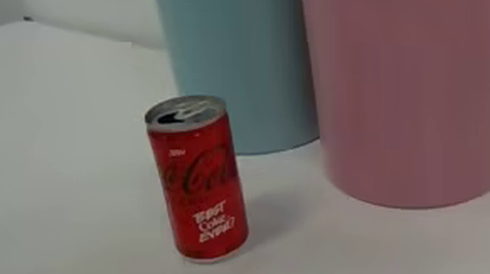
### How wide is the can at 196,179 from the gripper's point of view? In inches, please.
My estimate is 1.9 in.

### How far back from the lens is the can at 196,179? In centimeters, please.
Depth: 41.4 cm.

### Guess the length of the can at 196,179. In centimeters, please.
Roughly 10.9 cm at its longest.

